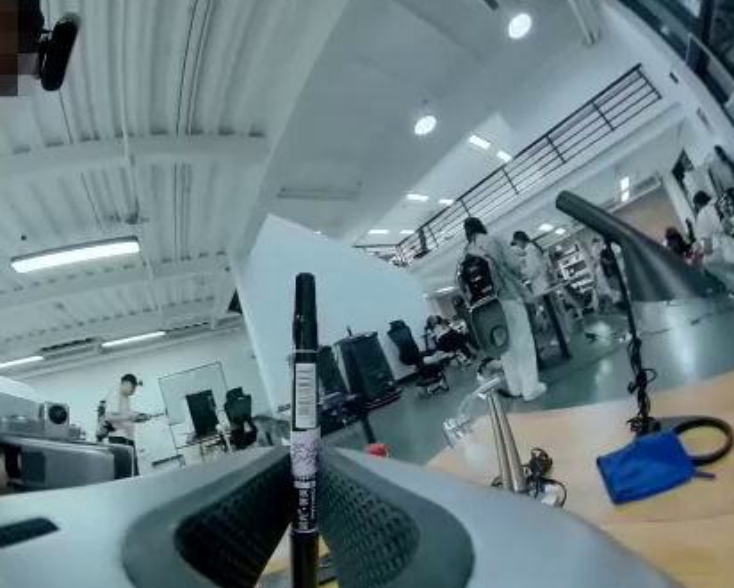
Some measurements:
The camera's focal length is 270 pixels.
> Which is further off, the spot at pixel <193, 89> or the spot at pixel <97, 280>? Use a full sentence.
Comparing the spot at pixel <193, 89> with the spot at pixel <97, 280>, the object at greater depth is the spot at pixel <97, 280>.
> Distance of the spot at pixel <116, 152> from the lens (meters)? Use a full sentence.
Seen from the camera, the spot at pixel <116, 152> lies at a depth of 1.19 m.
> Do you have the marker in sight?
yes
